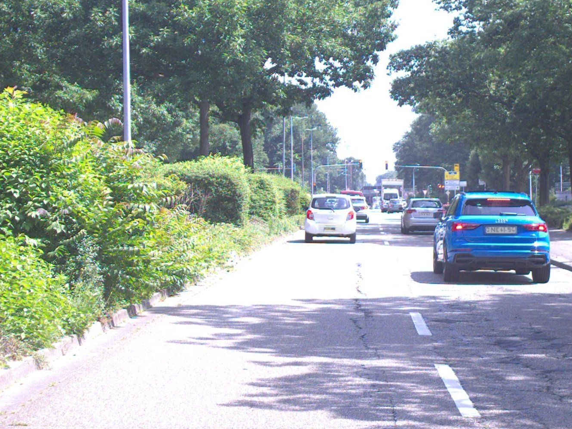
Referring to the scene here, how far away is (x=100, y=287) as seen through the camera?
1543 centimetres

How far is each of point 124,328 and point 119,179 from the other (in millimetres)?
1991

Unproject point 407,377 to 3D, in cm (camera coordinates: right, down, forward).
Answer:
(103, 137, 1249)

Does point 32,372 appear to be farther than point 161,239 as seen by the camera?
No

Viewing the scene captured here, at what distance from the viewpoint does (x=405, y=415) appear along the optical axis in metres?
10.3

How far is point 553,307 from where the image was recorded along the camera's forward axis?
66.0 ft

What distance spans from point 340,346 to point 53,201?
3452 millimetres

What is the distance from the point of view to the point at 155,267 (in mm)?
18356

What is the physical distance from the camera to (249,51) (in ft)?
147

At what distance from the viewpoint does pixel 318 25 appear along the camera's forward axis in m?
51.8

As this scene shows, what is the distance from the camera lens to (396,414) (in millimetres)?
10412

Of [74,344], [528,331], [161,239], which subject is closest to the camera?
[74,344]

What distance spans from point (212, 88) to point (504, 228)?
22963 mm

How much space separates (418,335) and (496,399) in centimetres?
496

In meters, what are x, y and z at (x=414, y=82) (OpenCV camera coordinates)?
(5.35, -5.46, 61.45)

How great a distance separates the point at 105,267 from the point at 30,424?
6159 millimetres

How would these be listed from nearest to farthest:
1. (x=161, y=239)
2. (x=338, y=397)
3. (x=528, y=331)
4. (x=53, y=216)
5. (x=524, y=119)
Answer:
(x=338, y=397) < (x=53, y=216) < (x=528, y=331) < (x=161, y=239) < (x=524, y=119)

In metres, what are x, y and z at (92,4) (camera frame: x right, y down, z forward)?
(-6.19, -6.67, 47.17)

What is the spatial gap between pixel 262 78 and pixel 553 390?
1691 inches

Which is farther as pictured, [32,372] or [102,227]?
[102,227]

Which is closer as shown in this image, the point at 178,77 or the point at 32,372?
the point at 32,372

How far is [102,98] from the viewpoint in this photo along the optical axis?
70.3m

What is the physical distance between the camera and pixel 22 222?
15.5m
